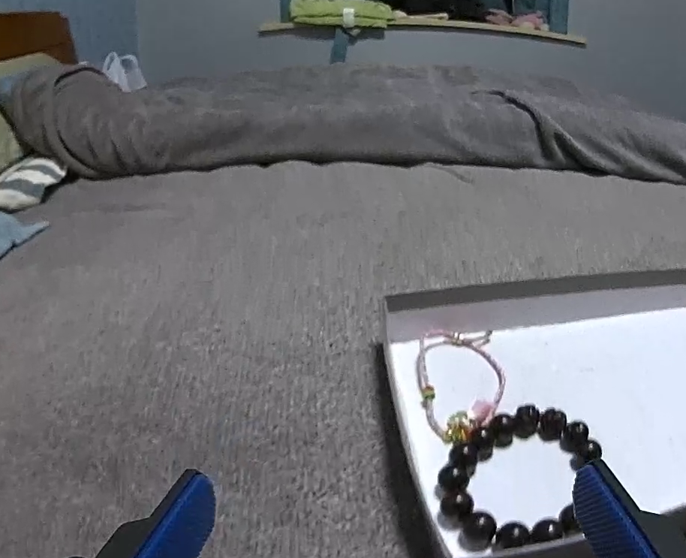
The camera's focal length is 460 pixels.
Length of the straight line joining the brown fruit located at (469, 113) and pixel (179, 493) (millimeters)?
no brown fruit in view
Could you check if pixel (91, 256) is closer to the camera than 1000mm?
yes
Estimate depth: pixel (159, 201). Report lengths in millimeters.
648mm
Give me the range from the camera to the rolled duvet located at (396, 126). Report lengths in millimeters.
747mm
